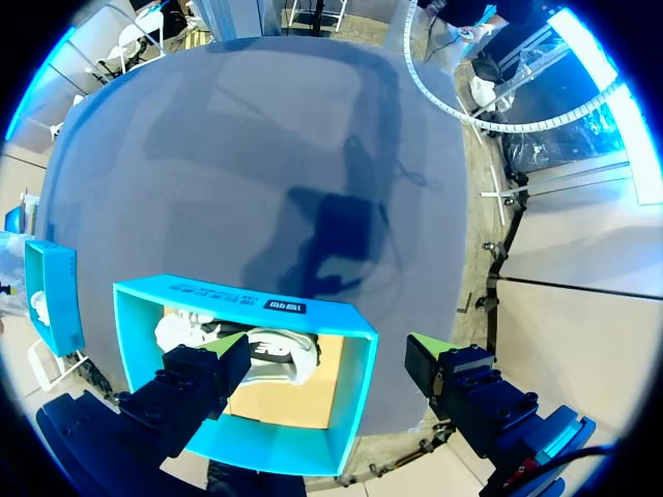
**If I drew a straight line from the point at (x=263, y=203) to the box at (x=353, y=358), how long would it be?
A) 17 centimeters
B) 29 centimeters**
B)

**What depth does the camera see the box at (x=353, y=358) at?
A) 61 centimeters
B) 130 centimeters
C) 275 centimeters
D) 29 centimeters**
D)

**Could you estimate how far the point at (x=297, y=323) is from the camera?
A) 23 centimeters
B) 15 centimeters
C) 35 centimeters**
A)

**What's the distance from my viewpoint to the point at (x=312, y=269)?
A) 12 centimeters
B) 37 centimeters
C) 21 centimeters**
B)

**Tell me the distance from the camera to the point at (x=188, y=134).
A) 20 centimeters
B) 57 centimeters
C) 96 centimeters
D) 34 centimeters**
D)

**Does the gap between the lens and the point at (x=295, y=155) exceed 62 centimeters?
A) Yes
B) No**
B)

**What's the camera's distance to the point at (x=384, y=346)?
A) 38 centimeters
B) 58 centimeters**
A)

